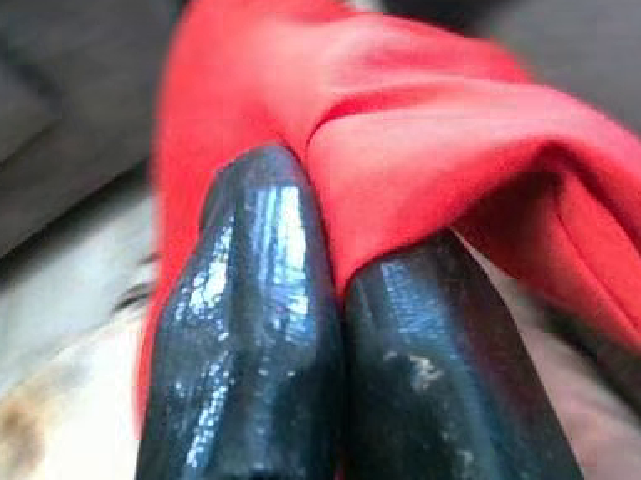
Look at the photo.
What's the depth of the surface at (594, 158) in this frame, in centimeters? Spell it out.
Seven centimetres.

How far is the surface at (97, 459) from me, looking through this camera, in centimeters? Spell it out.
Eighty-two centimetres.

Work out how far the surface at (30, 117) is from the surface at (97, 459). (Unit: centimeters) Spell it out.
Forty-four centimetres.

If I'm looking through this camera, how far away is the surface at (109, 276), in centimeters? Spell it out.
One hundred centimetres.

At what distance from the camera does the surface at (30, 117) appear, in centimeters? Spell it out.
Eighty-seven centimetres.

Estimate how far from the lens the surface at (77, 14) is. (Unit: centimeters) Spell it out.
Eighty-three centimetres.

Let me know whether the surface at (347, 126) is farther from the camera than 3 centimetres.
Yes.

